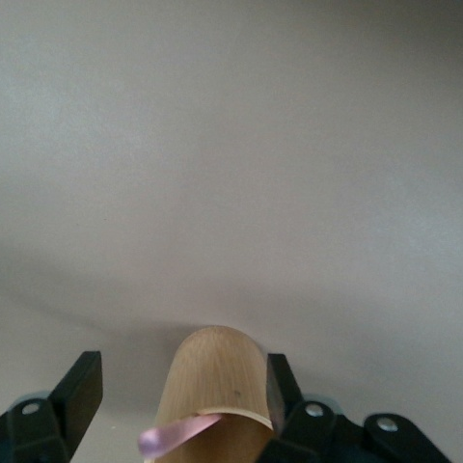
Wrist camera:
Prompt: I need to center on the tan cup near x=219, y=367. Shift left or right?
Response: Right.

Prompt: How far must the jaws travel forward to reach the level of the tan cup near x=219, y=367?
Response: Approximately 0.068 meters.

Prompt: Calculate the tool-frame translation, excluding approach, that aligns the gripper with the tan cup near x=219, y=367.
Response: Right 0.016 meters; down 0.033 meters.

